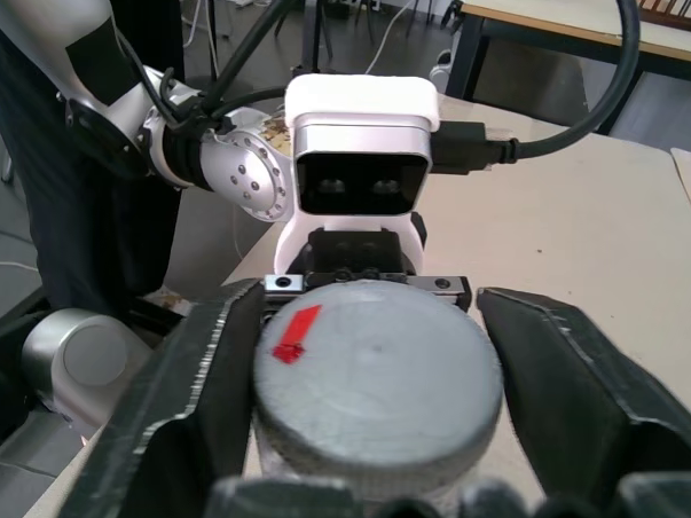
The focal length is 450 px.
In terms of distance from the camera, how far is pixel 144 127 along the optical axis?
30.1cm

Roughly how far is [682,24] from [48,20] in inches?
52.93

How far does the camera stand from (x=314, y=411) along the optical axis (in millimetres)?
73

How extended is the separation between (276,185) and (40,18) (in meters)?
0.15

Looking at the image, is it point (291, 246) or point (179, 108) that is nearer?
point (291, 246)

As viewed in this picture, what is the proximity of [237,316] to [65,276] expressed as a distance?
856 mm

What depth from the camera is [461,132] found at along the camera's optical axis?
171 mm

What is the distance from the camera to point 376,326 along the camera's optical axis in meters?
0.09

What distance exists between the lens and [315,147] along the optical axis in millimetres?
131

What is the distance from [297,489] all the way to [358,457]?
1.6 centimetres

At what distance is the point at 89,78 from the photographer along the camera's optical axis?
27.3cm

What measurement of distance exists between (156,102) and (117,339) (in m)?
0.23

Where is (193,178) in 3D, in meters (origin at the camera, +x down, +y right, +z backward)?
(-0.054, -0.102, -0.302)

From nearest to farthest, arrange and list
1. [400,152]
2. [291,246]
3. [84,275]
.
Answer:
1. [400,152]
2. [291,246]
3. [84,275]

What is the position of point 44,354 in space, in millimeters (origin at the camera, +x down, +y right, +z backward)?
(75, -236, -348)

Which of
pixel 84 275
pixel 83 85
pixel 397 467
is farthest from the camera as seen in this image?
pixel 84 275

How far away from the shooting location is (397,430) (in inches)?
2.81

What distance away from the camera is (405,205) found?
0.16m

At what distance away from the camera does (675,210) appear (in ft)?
1.60

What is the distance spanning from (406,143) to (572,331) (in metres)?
0.08

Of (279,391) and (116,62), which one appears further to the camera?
(116,62)

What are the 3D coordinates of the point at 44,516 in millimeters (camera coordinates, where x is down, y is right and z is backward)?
(118, -138, -203)

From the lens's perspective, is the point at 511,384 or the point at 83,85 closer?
the point at 511,384
